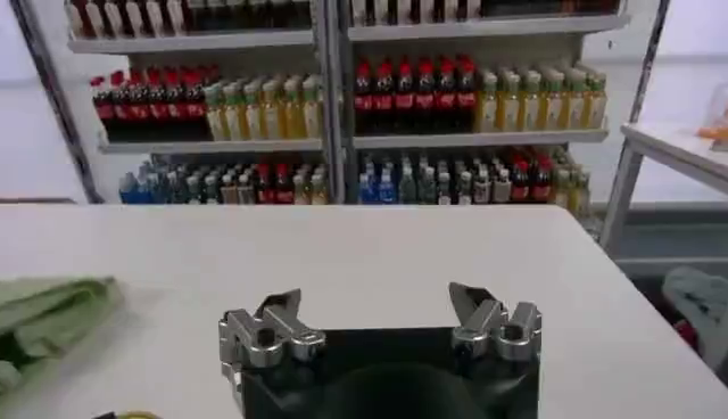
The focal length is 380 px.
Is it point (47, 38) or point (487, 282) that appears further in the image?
point (47, 38)

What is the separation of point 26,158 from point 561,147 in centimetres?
285.5

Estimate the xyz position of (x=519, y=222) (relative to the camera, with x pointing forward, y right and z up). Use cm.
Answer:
(61.5, 24.6, -0.9)

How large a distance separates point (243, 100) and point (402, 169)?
64.0cm

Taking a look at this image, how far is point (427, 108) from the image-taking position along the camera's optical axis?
1325 mm

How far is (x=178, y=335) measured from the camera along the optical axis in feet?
1.340

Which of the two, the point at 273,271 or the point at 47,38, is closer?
the point at 273,271

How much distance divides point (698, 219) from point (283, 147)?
2.298 metres

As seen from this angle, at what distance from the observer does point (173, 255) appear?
558mm

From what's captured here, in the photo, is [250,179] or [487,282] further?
[250,179]

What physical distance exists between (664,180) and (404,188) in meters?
1.611

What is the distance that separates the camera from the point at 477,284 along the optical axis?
0.474 meters

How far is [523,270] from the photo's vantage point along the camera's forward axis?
1.626 ft

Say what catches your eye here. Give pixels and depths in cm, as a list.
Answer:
- shirt [46, 319]: 37.7 cm

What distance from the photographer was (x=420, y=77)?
129.6cm

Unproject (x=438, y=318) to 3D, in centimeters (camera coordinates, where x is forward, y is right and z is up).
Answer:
(42.0, 7.8, -11.3)

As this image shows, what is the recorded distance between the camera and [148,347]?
39.2cm

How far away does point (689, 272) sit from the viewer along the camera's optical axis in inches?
45.98
